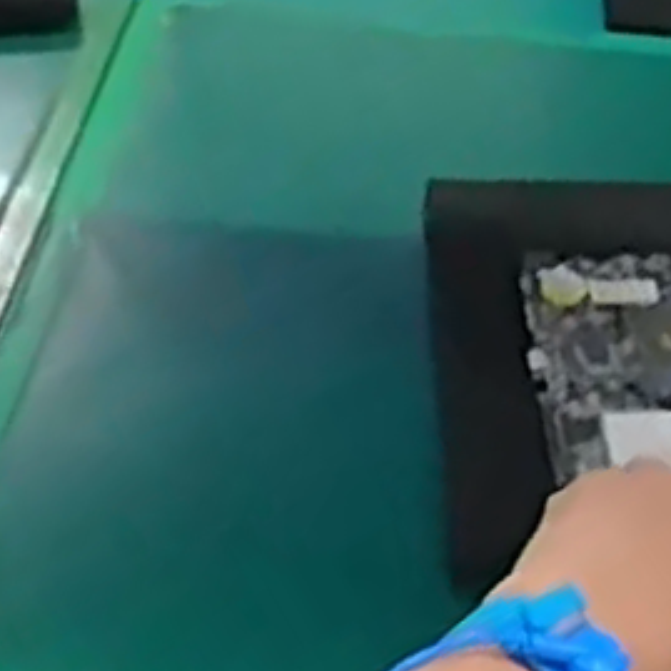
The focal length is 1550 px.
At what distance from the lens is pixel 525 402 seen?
0.63m

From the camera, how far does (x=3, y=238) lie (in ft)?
2.38

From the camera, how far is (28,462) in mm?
628

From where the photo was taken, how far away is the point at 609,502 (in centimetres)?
50.2

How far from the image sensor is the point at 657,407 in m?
0.62

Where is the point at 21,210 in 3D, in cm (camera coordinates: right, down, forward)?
(-14.5, -5.7, 74.1)

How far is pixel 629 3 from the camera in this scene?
96.6 cm

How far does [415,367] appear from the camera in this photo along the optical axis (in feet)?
2.16

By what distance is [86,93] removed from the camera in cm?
82.1

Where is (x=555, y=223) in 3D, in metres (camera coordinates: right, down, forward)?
(0.102, -0.052, 0.722)

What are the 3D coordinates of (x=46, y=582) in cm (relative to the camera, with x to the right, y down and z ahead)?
(-10.6, 9.1, 57.5)

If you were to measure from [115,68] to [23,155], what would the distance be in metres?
0.09

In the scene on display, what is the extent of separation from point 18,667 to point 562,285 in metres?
0.28

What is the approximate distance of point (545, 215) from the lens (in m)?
0.72
